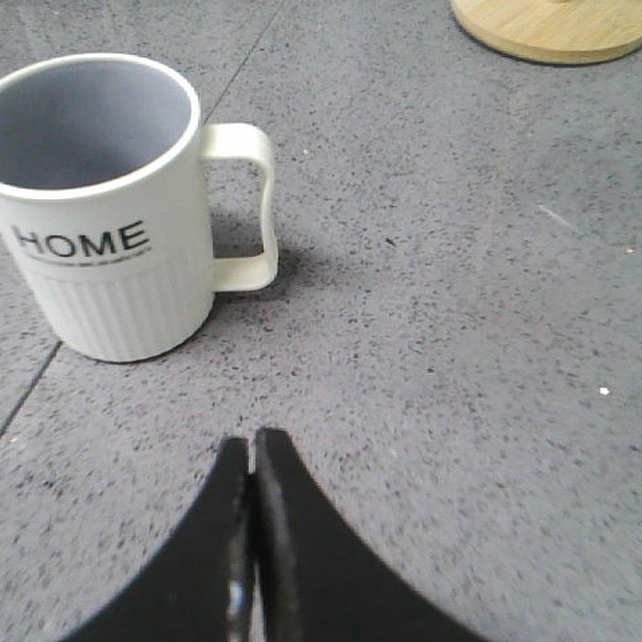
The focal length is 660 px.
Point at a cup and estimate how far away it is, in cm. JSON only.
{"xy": [82, 150], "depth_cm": 26.3}
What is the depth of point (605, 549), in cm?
22.0
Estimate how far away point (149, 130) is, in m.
0.253
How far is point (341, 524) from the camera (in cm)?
8.3
